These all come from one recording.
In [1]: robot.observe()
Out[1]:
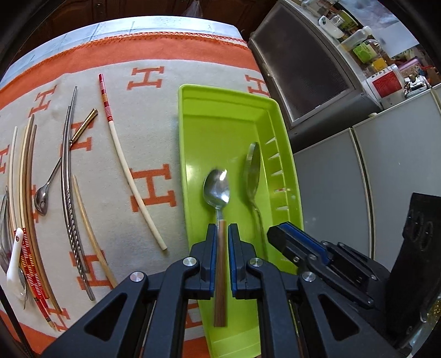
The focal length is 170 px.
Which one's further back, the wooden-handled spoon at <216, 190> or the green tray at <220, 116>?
The green tray
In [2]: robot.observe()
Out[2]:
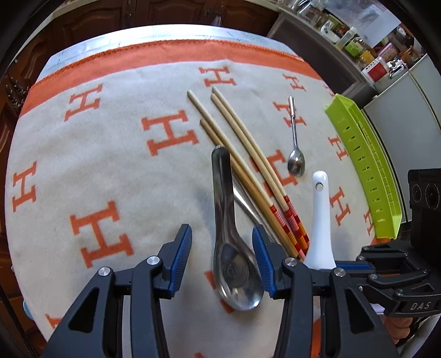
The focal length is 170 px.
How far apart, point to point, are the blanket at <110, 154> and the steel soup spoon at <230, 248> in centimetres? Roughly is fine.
13cm
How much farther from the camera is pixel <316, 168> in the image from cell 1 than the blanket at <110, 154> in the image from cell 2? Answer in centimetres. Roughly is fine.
41cm
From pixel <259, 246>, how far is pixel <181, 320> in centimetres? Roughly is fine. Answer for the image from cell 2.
9cm
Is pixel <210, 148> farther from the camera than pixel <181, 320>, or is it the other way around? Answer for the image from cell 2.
Pixel <210, 148>
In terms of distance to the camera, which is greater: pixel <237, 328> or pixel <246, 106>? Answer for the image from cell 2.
Pixel <246, 106>
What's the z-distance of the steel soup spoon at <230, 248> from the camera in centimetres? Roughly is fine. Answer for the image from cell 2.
12cm
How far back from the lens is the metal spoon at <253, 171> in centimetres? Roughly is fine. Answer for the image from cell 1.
18cm
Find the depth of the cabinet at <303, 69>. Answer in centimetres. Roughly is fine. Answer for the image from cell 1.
45cm
